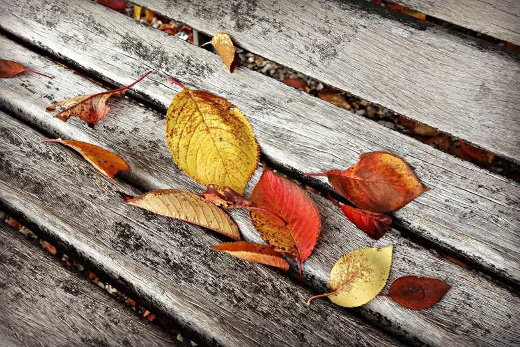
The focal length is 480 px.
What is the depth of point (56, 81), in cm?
42.4
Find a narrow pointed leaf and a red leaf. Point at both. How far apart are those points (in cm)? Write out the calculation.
Narrow pointed leaf: pixel (188, 209), depth ~ 35.4 cm
Red leaf: pixel (290, 212), depth ~ 35.0 cm
Difference in the image plane ~ 7.6 cm
Depth difference = 35.4 - 35.0 = 0.4 cm
Distance = sqrt(difference in the image plane**2 + depth difference**2) = sqrt(7.6**2 + 0.4**2) = 7.6 cm
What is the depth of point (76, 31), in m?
0.443
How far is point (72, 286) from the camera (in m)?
0.360
